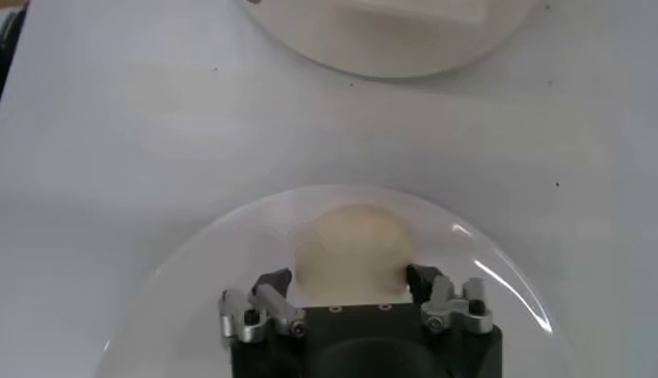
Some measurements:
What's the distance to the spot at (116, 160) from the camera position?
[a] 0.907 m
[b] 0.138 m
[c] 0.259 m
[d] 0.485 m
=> c
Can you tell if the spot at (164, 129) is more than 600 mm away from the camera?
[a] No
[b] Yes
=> a
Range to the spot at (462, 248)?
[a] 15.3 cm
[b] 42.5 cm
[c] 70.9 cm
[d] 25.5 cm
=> d
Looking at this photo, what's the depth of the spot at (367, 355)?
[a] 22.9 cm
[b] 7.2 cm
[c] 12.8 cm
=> c
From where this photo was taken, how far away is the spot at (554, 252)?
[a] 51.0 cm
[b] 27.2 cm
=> b
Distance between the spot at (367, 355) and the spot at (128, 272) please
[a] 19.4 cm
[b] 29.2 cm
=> a
